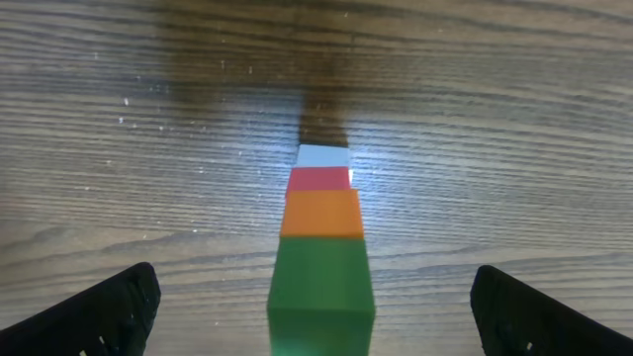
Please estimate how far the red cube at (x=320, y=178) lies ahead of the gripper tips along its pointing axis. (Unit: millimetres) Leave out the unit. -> 39
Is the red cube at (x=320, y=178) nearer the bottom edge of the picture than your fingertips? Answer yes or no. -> no
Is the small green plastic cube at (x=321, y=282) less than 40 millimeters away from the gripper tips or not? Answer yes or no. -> yes
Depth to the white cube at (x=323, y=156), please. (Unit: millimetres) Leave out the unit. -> 159
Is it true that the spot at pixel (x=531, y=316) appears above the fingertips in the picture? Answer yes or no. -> no
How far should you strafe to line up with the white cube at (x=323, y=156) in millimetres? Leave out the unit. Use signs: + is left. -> -3
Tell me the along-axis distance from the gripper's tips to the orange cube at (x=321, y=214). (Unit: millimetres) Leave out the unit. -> 15
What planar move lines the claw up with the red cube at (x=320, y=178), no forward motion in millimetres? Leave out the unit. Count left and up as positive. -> -1, +15
